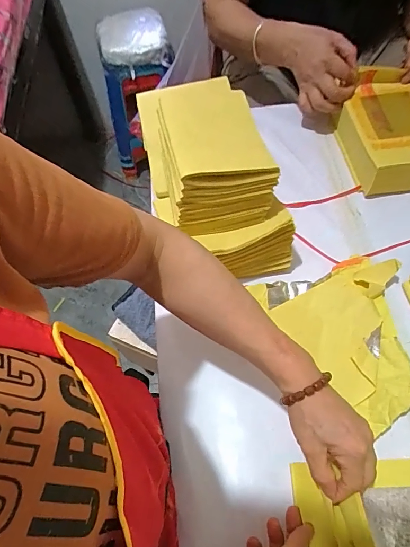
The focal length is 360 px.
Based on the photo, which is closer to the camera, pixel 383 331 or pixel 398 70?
pixel 383 331

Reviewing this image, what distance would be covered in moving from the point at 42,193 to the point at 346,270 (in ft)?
1.364

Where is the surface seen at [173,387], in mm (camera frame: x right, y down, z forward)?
(-41, 152, 449)

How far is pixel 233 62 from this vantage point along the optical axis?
1.062 meters

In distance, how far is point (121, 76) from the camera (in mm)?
1650

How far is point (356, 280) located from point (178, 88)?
0.434m

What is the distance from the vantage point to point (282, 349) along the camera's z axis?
32.3cm

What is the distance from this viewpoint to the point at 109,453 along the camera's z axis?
0.567ft

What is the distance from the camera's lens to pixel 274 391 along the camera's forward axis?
429 mm

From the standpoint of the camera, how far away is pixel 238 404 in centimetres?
43.1

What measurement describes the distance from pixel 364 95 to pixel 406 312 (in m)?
0.405

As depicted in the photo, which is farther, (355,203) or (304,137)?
(304,137)

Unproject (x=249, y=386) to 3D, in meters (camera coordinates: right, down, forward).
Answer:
(0.058, 0.147, 0.440)

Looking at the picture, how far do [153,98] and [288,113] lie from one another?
0.264 metres

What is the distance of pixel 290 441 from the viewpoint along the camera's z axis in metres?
0.397

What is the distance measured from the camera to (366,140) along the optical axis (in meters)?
0.609

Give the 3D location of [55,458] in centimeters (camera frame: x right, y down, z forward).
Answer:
(-6.5, 8.1, 14.6)

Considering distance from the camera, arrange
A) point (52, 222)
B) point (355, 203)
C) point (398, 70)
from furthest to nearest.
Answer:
point (398, 70) → point (355, 203) → point (52, 222)

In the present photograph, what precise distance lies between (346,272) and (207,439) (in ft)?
0.990

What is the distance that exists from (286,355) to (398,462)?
180mm

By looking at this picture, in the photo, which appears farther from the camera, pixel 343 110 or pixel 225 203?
pixel 343 110

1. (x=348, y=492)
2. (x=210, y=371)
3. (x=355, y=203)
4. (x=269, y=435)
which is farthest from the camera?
(x=355, y=203)

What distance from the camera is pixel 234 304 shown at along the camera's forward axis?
1.065ft
